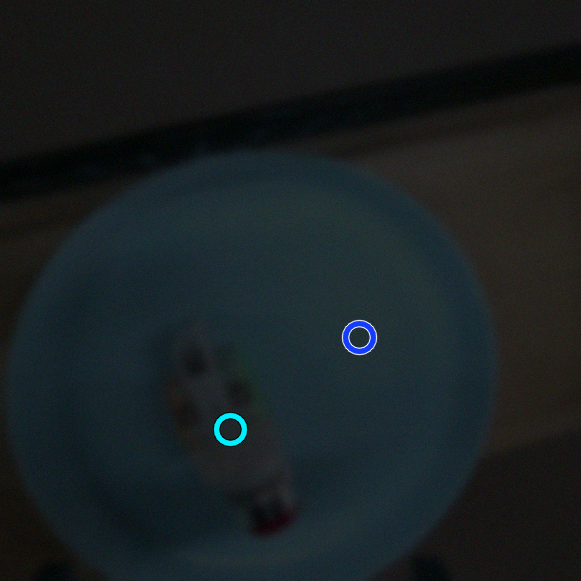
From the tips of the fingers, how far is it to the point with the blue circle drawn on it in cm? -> 10.7
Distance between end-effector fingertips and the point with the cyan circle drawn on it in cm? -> 4.8
